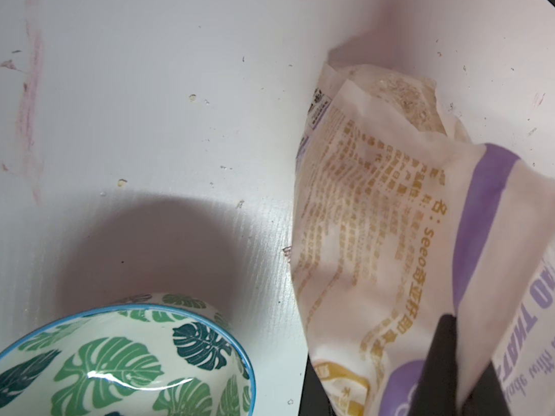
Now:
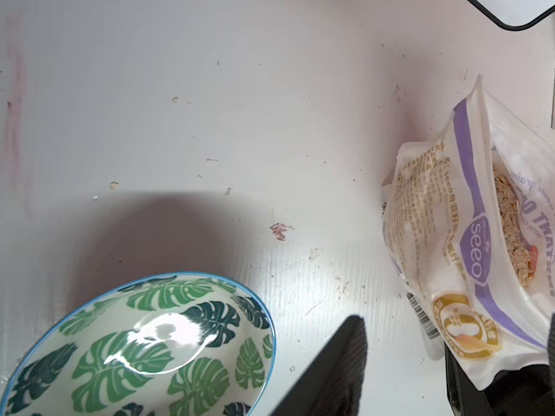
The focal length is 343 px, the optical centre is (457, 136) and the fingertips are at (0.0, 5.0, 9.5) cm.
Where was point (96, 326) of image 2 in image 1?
[82, 332]
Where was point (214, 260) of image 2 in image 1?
[219, 275]
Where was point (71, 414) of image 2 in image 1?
out of view
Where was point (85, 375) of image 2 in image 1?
[71, 377]
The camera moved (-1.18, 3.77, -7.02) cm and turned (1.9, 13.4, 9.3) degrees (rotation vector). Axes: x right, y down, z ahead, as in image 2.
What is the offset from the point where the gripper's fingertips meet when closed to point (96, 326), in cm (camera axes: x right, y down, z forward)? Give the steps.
Same point in image 1: (82, 332)
Lens distortion: small
Corrected for the turn = (82, 332) rotated by (-1.9, -13.4, -9.3) degrees = (-115, 516)
Parallax in x = -115 − 96 = -211 px
Pixels from centre = -115 − 457 = -572 px
Depth = (focal length × move right − pixels from centre × move ahead) / parallax = (343 × (-1.18) − (-572) × (-7.02)) / (-211) = (-404.74 − 4015.44) / (-211) = -4420.18 / (-211) = 20.9 cm
Right of the camera ≈ -22.1 cm
Down from the camera ≈ 10.9 cm
From the fingertips = (right, down, depth) − fingertips = (-22.1, 10.9, 20.9) − (0.0, 5.0, 9.5) = (-22.1, 5.9, 11.4) cm
If I closed now, would that point be between the fingertips? no
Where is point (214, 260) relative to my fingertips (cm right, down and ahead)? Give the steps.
Same point in image 1: (219, 275)
Lens distortion: small
Corrected for the turn = (219, 275) rotated by (-1.9, -13.4, -9.3) degrees = (104, 375)
Parallax in y = 375 − 260 = 115 px
Pixels from centre = 375 − 136 = 239 px
Depth = (focal length × move down − pixels from centre × move ahead) / parallax = (343 × 3.77 − 239 × (-7.02)) / 115 = (1293.11 − (-1677.78)) / 115 = 2970.89 / 115 = 25.8 cm
Right of the camera ≈ -18.3 cm
Down from the camera ≈ 8.7 cm
From the fingertips = (right, down, depth) − fingertips = (-18.3, 8.7, 25.8) − (0.0, 5.0, 9.5) = (-18.3, 3.7, 16.3) cm
If I closed now, would that point be between the fingertips? no
